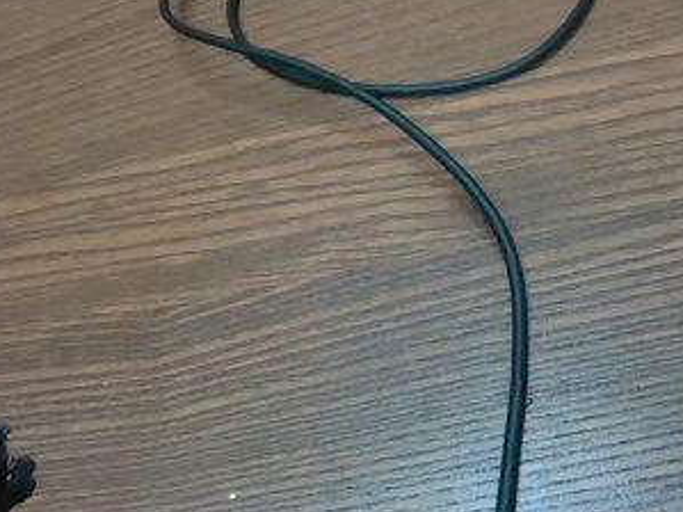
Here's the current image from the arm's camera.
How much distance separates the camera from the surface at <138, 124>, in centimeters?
32.5 centimeters

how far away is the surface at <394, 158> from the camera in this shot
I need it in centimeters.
27.5 centimeters

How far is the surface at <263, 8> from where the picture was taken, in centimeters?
34.8 centimeters

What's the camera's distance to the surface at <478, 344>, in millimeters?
226 millimeters

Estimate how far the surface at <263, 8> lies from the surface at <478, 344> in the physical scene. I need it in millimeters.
205 millimeters

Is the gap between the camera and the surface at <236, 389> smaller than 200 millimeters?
no

